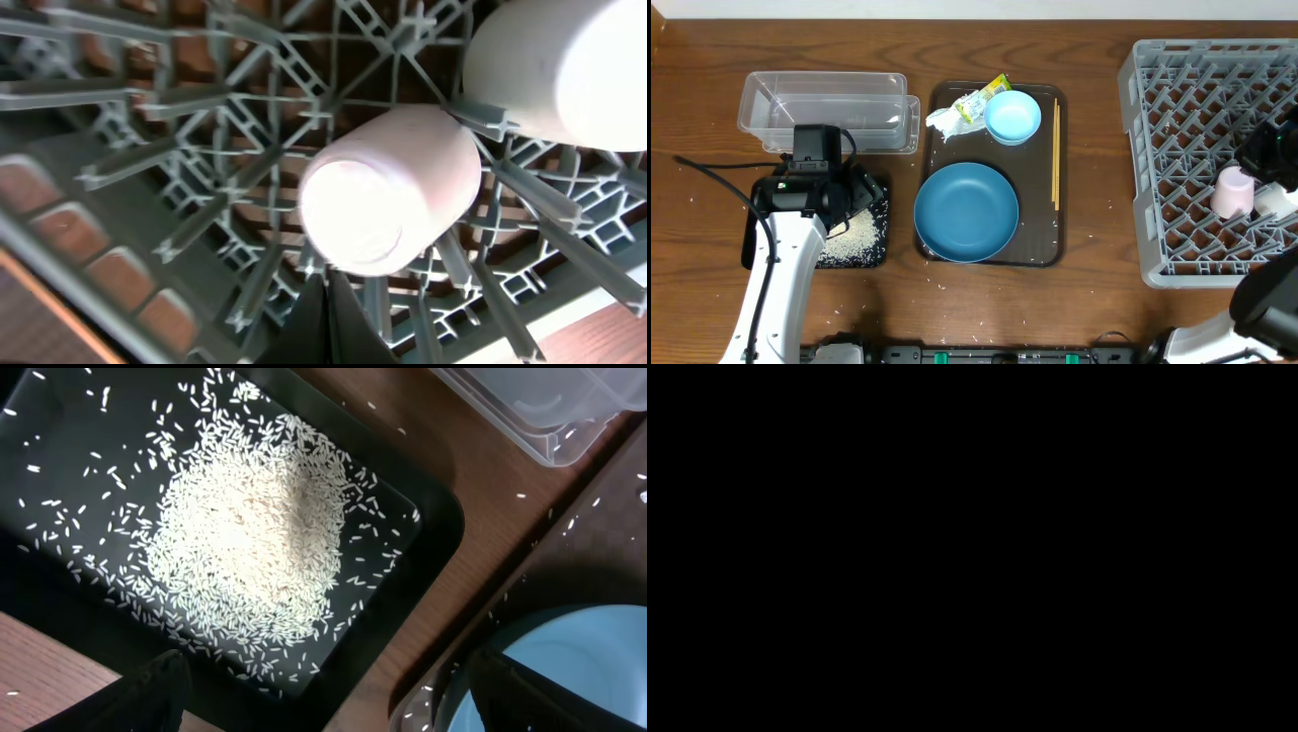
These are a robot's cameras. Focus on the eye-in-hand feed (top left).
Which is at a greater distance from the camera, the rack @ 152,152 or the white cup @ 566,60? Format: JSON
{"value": "rack"}
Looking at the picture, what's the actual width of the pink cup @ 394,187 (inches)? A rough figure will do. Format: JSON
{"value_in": 2}
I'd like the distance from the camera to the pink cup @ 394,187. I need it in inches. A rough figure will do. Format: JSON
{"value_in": 4}
